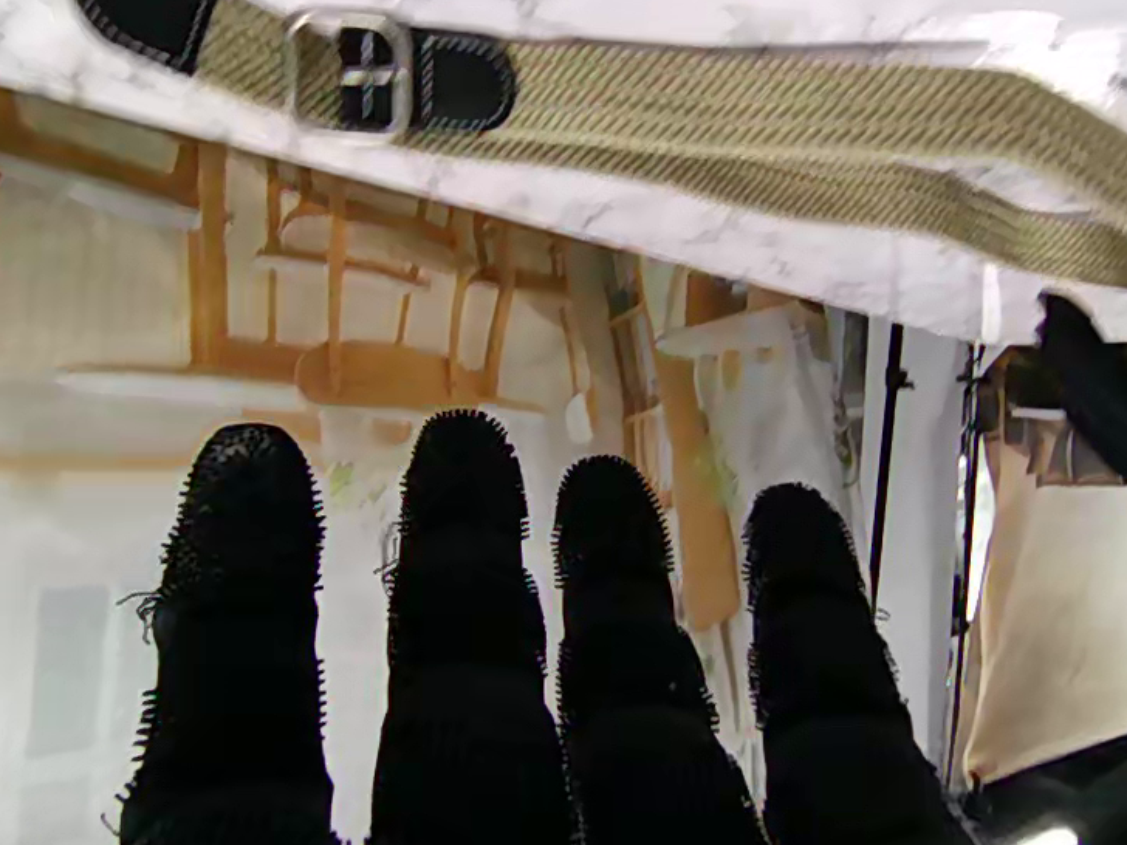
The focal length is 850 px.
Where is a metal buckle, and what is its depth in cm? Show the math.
Pixel: (370, 76)
Endpoints: (285, 73), (412, 73)
Apparent size = 412 − 285 = 127 px
Actual size ≈ 4.5 cm
Distance from the camera = focal length × actual size ÷ apparent size = 850 × 4.5 ÷ 127 = 30.1 cm
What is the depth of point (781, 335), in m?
1.298
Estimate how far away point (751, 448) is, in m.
1.241
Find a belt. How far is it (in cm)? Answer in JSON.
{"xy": [776, 133], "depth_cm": 29.5}
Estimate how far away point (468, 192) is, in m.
0.496
